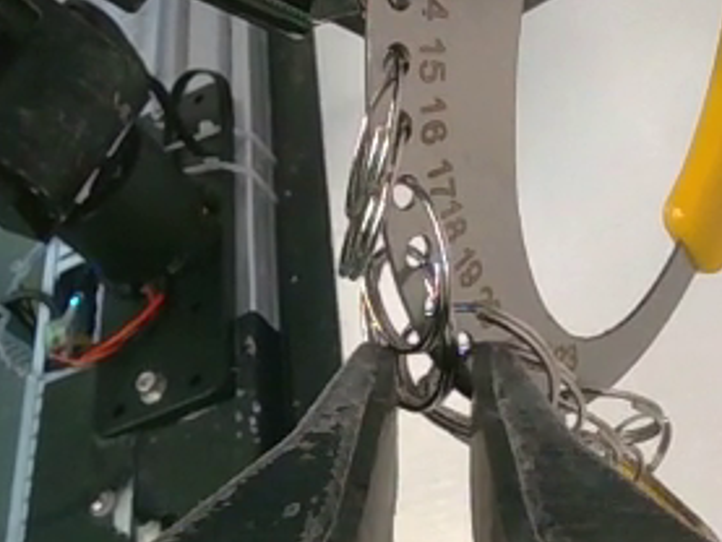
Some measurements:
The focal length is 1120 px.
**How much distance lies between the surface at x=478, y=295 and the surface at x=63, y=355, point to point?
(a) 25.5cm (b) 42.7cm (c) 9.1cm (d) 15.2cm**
b

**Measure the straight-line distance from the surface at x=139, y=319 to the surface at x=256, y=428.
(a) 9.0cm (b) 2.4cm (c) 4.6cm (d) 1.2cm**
a

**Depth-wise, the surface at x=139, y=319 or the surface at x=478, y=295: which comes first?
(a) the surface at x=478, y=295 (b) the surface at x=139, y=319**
a

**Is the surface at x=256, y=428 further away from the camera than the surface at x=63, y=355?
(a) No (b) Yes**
a

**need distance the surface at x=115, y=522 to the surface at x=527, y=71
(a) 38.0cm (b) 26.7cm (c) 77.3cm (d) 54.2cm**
b

